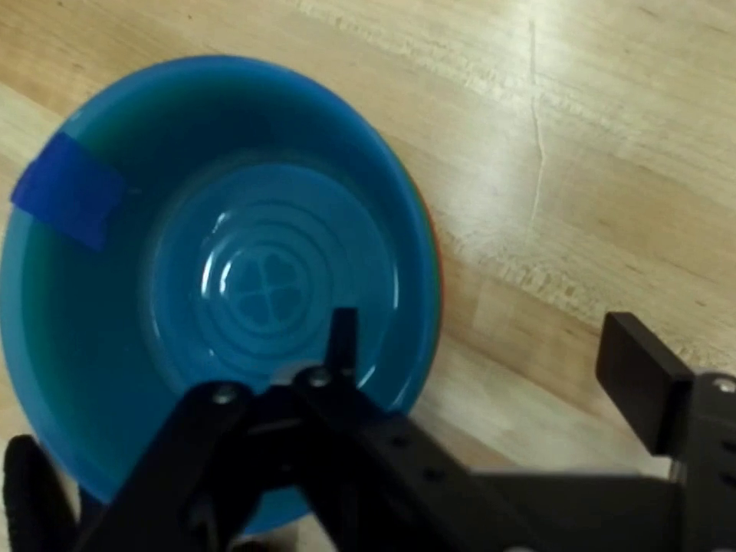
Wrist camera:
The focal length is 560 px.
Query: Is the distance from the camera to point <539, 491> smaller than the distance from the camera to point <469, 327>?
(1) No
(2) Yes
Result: 2
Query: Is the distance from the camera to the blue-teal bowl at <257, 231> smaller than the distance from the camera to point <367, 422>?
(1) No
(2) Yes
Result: 1
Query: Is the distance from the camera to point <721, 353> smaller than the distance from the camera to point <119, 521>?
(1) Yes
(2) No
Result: 2
